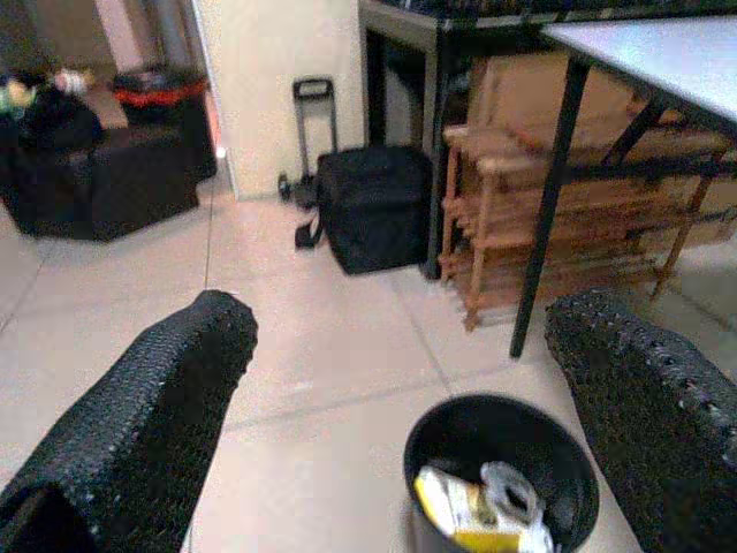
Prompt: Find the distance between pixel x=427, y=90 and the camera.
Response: Around 113.5 centimetres.

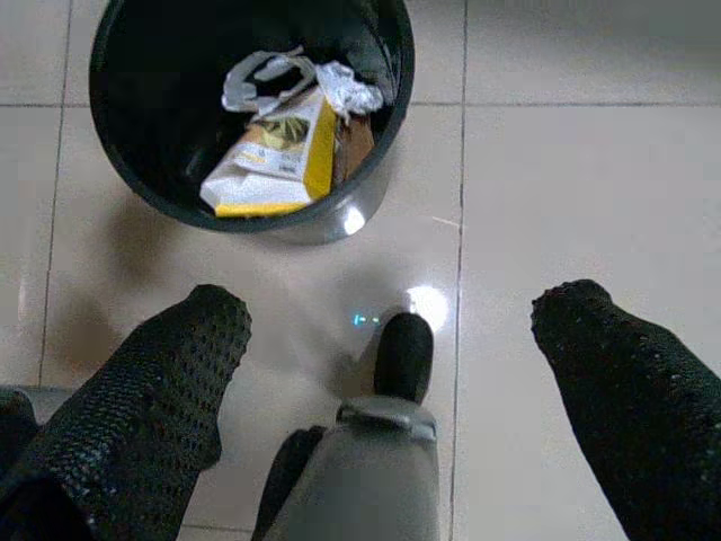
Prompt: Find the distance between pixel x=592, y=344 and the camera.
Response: Around 8.0 centimetres.

